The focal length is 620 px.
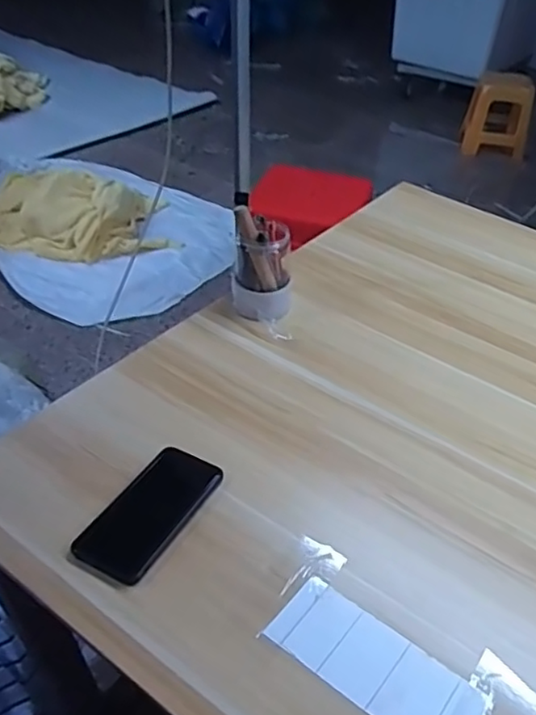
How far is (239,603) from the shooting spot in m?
0.546

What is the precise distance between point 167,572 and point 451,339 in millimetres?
506

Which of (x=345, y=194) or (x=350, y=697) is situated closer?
(x=350, y=697)

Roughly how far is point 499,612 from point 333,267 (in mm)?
578

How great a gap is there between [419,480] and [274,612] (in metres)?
0.215

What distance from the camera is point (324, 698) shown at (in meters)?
0.488

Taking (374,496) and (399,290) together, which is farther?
(399,290)

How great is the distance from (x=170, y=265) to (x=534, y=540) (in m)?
1.751

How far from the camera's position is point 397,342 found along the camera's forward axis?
837 mm

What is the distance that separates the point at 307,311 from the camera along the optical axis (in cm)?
86.8

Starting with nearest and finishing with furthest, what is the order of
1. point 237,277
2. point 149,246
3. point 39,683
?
point 237,277
point 39,683
point 149,246

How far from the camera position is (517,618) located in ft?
1.747

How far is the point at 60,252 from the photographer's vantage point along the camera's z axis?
2176mm

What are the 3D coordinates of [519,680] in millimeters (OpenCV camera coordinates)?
(215, 275, 491)

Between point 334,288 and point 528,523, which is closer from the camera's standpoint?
point 528,523

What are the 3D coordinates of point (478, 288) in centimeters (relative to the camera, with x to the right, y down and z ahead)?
(33.2, -10.8, 97.0)

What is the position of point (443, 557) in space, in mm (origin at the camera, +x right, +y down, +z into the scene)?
(173, 196, 583)

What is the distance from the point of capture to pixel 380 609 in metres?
0.546

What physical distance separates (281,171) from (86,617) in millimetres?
1319

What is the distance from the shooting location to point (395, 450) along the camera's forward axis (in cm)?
68.1

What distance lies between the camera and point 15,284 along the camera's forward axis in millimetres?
2030

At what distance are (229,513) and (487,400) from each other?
1.188 feet

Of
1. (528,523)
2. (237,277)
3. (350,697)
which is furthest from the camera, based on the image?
(237,277)
